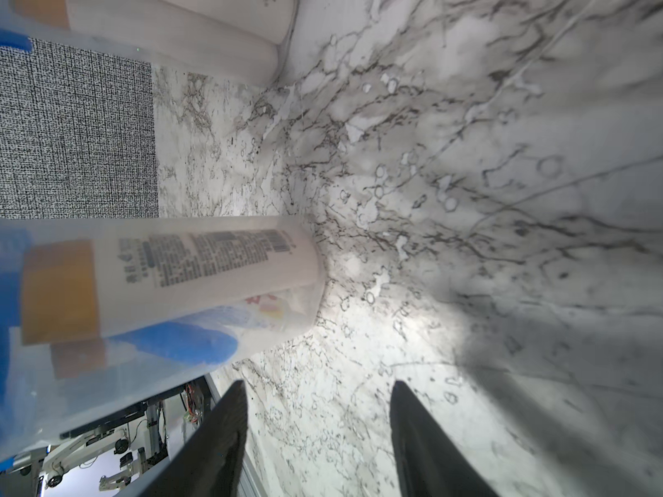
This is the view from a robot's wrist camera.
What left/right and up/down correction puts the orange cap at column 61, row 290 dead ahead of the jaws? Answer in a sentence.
The in-plane displacement between the gripper axis and the orange cap at column 61, row 290 amounts to 82 millimeters to the left and 36 millimeters up.
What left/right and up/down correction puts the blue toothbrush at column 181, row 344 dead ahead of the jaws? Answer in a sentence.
The in-plane displacement between the gripper axis and the blue toothbrush at column 181, row 344 amounts to 56 millimeters to the left and 4 millimeters up.
